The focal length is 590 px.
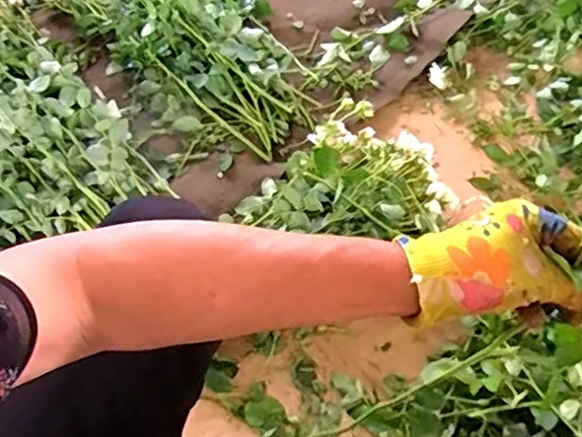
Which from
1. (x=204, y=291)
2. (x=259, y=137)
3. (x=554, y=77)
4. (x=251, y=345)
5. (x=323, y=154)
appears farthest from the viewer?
(x=554, y=77)

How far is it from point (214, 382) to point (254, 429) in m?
0.07

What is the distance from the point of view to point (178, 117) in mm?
925

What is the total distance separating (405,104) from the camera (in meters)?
0.98

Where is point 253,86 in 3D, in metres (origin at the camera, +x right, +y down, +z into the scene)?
(-0.062, -0.216, 0.931)

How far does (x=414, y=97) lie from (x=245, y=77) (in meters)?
0.29

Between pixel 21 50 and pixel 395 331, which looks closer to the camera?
pixel 395 331

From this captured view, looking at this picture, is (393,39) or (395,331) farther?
(393,39)

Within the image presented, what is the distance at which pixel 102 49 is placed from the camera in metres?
1.00

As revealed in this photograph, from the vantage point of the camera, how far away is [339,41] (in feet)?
3.35

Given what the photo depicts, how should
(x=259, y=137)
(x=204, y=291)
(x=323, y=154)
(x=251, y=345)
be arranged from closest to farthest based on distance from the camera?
(x=204, y=291), (x=323, y=154), (x=251, y=345), (x=259, y=137)

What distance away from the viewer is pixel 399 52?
3.318ft

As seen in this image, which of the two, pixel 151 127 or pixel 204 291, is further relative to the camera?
pixel 151 127

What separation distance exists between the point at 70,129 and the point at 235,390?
0.44 metres

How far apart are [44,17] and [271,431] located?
0.84 metres

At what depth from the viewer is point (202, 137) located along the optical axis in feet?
2.97

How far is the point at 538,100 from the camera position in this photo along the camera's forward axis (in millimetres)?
989

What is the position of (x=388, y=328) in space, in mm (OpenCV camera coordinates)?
(124, 139, 797)

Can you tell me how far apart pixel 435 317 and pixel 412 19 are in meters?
0.78

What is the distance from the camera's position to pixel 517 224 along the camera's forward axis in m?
0.38

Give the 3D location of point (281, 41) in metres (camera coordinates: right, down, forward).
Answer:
(-0.017, -0.314, 1.012)

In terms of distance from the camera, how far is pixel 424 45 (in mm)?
1014

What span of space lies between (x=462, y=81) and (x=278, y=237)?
0.74 m
